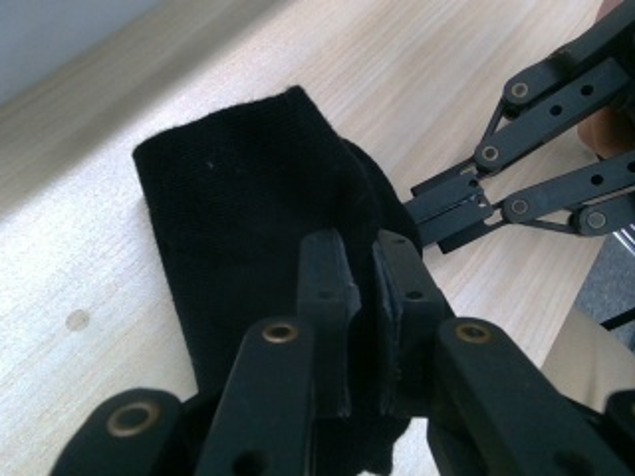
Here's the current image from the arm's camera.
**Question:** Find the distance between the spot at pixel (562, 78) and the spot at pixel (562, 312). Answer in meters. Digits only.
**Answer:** 0.111

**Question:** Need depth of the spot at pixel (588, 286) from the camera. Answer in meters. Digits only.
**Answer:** 1.080

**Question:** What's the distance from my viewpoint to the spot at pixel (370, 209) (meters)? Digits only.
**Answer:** 0.108

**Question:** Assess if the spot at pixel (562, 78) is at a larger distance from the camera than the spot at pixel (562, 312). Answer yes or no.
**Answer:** no

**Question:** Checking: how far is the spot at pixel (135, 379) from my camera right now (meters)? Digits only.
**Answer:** 0.133

